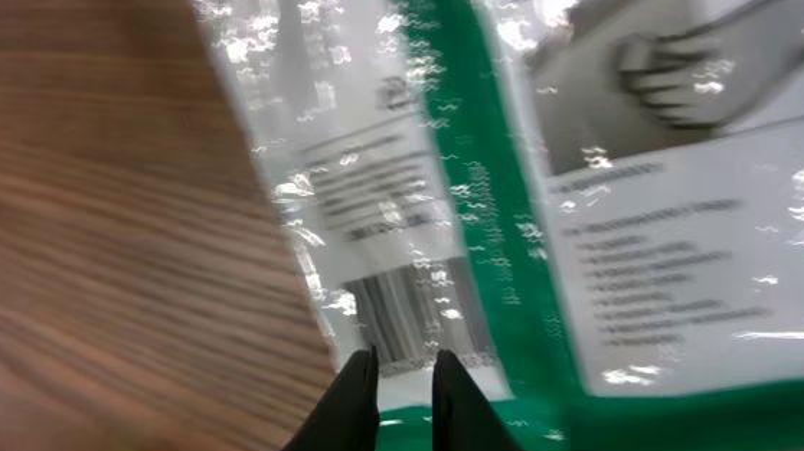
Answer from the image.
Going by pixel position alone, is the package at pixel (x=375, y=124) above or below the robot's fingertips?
Above.

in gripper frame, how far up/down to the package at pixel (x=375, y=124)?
Up: 3.7 centimetres.

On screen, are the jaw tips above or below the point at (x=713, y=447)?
Above.

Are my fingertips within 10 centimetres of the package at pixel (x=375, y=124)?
Yes.

